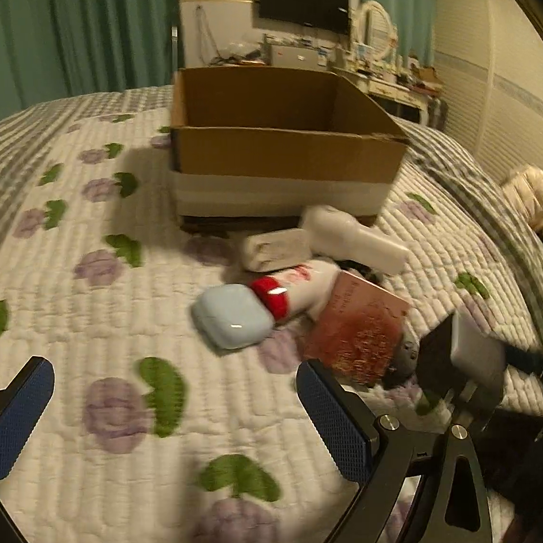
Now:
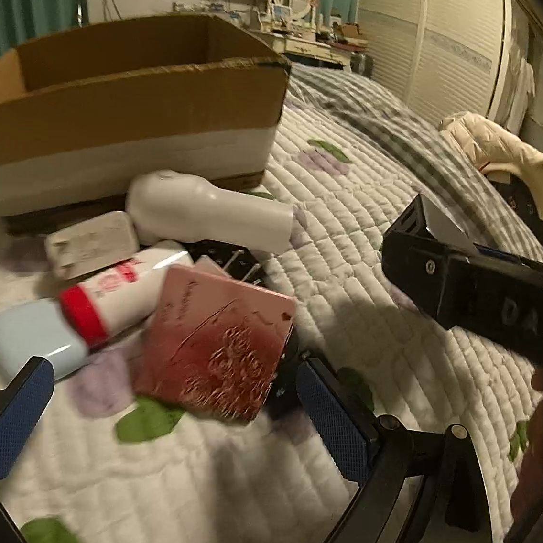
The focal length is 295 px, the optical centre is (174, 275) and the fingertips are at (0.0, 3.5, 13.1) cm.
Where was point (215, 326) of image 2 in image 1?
[363, 315]
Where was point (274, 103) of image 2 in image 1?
[395, 167]
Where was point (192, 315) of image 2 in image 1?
[351, 305]
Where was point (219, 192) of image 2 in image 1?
[363, 228]
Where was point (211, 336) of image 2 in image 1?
[359, 321]
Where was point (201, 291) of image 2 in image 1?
[359, 290]
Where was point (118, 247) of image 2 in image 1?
[297, 254]
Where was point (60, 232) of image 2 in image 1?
[256, 236]
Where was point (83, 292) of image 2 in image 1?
[276, 282]
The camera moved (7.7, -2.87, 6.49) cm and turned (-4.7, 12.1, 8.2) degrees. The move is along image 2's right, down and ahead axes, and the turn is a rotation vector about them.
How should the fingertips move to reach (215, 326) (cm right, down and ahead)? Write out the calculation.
Match in image 1: (363, 315)
Lens distortion: too large to triangulate
Estimated depth ≈ 13.8 cm
Right of the camera = (x - centre x) × depth / focal length = (215 - 174) × 13.8 / 295 = 1.9 cm
Down from the camera = (y - centre y) × depth / focal length = (326 - 275) × 13.8 / 295 = 2.4 cm
Offset = (right, down, depth) - fingertips = (1.9, 2.4, 13.8) - (0.0, 3.5, 13.1) = (1.9, -1.1, 0.7) cm
Between the fingers? maybe
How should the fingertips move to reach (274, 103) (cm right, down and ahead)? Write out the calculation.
Match in image 1: (395, 167)
Lens distortion: too large to triangulate
Estimated depth ≈ 15.7 cm
Right of the camera ≈ 6.4 cm
Down from the camera ≈ -11.0 cm
Offset = (right, down, depth) - fingertips = (6.4, -11.0, 15.7) - (0.0, 3.5, 13.1) = (6.4, -14.5, 2.6) cm
Between the fingers? no
